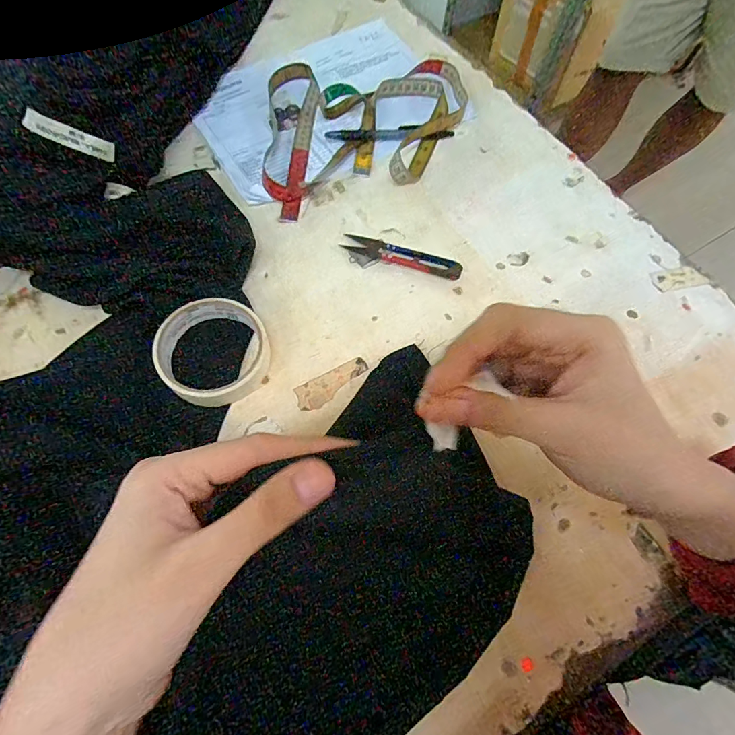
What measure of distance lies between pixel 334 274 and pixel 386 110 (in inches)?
9.05

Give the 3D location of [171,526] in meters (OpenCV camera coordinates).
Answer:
(-0.073, 0.060, 0.159)

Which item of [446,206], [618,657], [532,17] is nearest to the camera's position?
[618,657]

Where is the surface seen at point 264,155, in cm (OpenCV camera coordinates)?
(-11.1, -22.8, 45.6)

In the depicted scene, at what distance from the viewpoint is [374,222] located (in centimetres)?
43.0

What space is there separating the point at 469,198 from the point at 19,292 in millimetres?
439

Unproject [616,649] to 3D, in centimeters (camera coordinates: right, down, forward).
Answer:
(16.9, 19.1, 28.8)

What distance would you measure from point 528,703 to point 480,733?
0.036 meters

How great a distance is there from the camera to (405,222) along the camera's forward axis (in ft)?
1.416

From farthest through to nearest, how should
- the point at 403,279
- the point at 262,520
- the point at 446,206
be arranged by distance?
the point at 446,206, the point at 403,279, the point at 262,520

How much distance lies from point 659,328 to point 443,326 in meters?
0.203

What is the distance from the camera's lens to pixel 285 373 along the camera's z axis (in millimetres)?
358

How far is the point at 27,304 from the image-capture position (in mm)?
375

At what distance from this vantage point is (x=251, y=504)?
0.518 feet

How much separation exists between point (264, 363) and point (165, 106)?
328mm

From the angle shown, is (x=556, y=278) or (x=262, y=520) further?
(x=556, y=278)

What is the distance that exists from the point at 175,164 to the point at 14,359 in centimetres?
24.5

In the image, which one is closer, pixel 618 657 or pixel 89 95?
pixel 618 657

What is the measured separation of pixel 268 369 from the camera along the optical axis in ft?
1.177

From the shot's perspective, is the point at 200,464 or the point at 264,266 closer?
the point at 200,464

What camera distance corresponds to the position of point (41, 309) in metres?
0.374

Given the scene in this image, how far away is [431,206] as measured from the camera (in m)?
0.439

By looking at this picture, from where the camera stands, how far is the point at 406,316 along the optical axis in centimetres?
38.4
